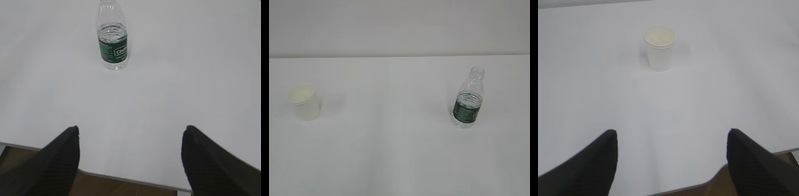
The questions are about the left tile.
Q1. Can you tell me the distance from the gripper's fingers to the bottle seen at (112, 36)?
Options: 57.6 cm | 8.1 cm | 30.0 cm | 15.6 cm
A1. 30.0 cm

